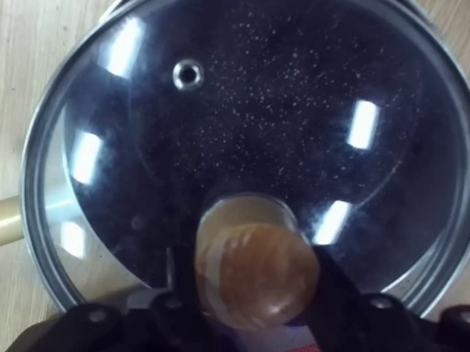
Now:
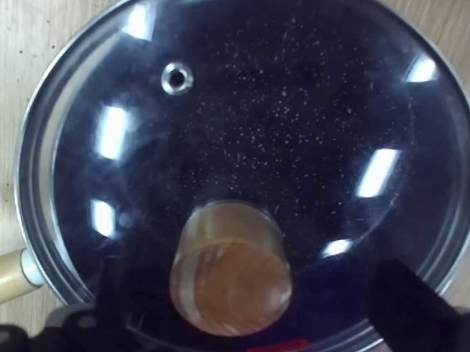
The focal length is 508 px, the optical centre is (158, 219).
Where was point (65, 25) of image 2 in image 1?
out of view
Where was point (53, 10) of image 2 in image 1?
out of view
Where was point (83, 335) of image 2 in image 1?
on the gripper
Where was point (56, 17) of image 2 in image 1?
out of view
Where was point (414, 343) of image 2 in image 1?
on the gripper
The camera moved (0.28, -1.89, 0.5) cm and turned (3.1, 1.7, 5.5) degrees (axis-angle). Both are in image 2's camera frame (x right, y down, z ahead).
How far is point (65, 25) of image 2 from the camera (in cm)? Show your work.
In image 1: out of view, so can't triangulate
Depth by eye ≈ 25.9 cm
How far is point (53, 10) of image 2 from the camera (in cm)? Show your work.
In image 1: out of view, so can't triangulate
Depth by eye ≈ 25.7 cm
